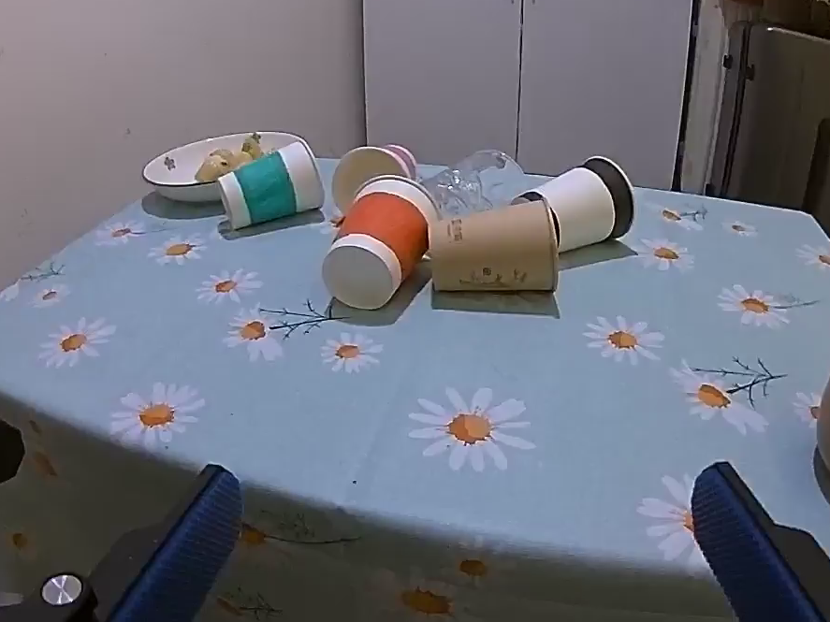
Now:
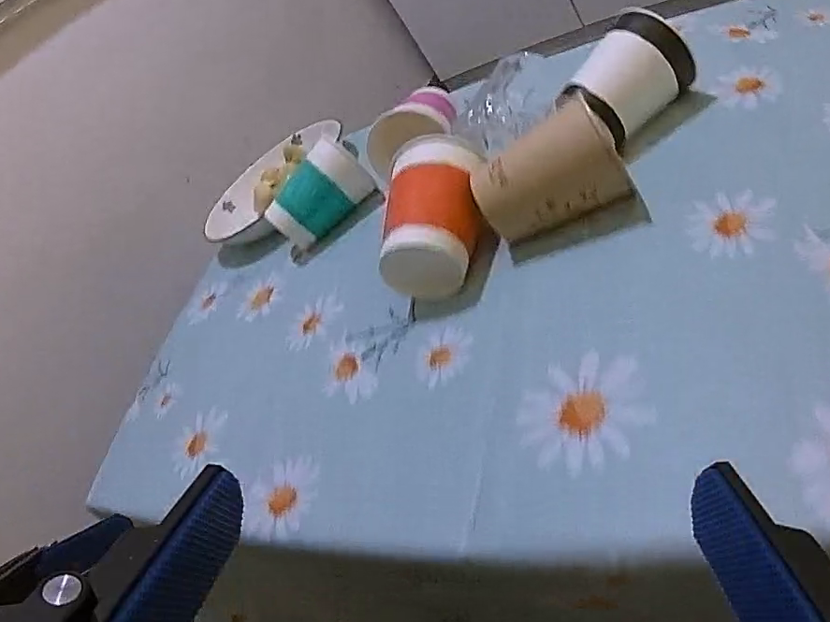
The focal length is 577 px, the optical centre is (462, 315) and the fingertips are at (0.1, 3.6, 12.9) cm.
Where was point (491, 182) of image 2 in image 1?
[446, 234]
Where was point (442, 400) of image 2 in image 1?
[342, 383]
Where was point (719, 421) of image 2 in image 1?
[584, 467]
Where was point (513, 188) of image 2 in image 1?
[464, 246]
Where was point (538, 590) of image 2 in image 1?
[385, 565]
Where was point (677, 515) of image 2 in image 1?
[541, 524]
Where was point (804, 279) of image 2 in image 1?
[674, 393]
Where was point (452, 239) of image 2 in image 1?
[396, 264]
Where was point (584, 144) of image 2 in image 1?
[536, 236]
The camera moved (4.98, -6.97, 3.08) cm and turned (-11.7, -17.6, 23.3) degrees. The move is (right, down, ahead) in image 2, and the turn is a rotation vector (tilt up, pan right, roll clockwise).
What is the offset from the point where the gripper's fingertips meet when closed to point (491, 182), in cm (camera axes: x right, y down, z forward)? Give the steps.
Same point in image 1: (446, 234)
Lens distortion: small
Corrected for the turn = (446, 234) rotated by (11.7, 17.6, -23.3) degrees = (567, 83)
Parallax in y = 83 − 182 = -99 px
Pixels from centre = 83 − 315 = -232 px
Depth = (focal length × move down − pixels from centre × move ahead) / parallax = (577 × (-6.97) − (-232) × 3.08) / (-99) = (-4021.69 − (-714.56)) / (-99) = -3307.13 / (-99) = 33.4 cm
Right of the camera = (x − centre x) × depth / focal length = (491 − 462) × 33.4 / 577 = 1.7 cm
Down from the camera = (y − centre y) × depth / focal length = (182 − 315) × 33.4 / 577 = -7.7 cm
From the fingertips = (right, down, depth) − fingertips = (1.7, -7.7, 33.4) − (0.1, 3.6, 12.9) = (1.6, -11.3, 20.5) cm
Between the fingers? no
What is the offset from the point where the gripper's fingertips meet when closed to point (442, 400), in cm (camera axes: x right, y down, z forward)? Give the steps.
Same point in image 1: (342, 383)
Lens distortion: small
Corrected for the turn = (342, 383) rotated by (11.7, 17.6, -23.3) degrees = (529, 272)
Parallax in y = 272 − 400 = -128 px
Pixels from centre = 272 − 315 = -43 px
Depth = (focal length × move down − pixels from centre × move ahead) / parallax = (577 × (-6.97) − (-43) × 3.08) / (-128) = (-4021.69 − (-132.44)) / (-128) = -3889.25 / (-128) = 30.4 cm
Right of the camera = (x − centre x) × depth / focal length = (442 − 462) × 30.4 / 577 = -1.1 cm
Down from the camera = (y − centre y) × depth / focal length = (400 − 315) × 30.4 / 577 = 4.5 cm
From the fingertips = (right, down, depth) − fingertips = (-1.1, 4.5, 30.4) − (0.1, 3.6, 12.9) = (-1.2, 0.9, 17.5) cm
Between the fingers? no
